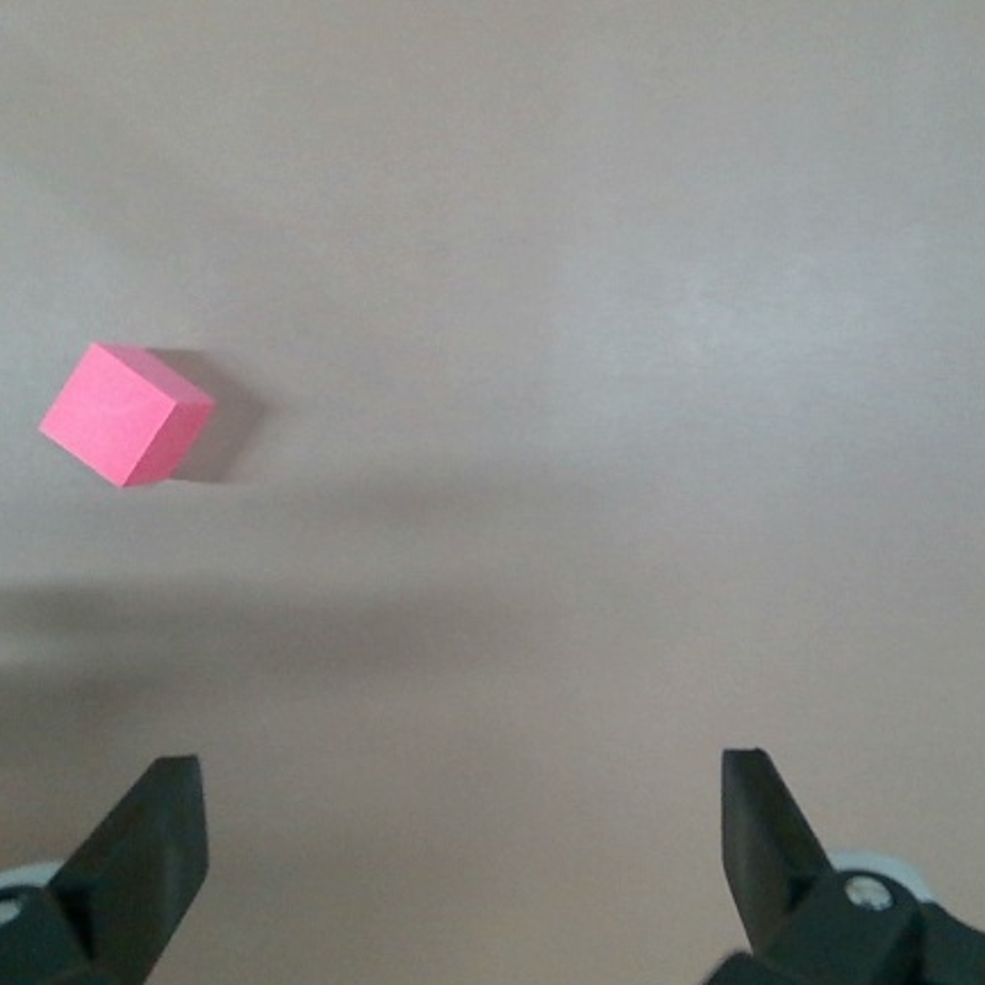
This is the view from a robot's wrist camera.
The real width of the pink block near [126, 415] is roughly 7.8 cm.
